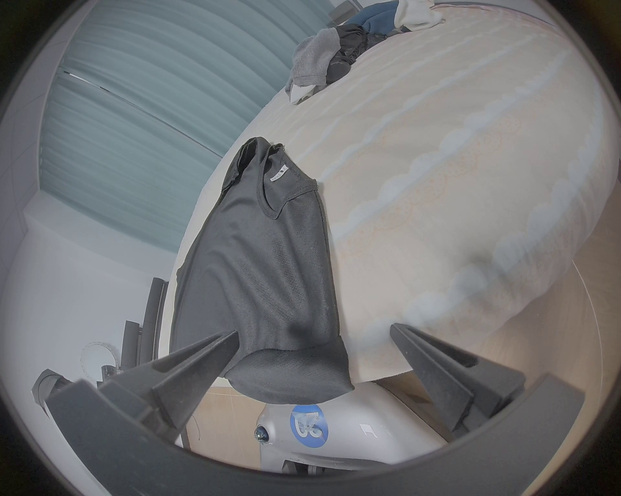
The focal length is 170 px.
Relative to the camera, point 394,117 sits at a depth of 129 millimetres.
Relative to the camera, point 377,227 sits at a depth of 108 millimetres.
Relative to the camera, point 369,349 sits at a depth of 91 millimetres.
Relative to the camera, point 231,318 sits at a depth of 188 millimetres.
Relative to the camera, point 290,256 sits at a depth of 151 millimetres.
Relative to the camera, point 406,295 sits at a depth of 85 millimetres.
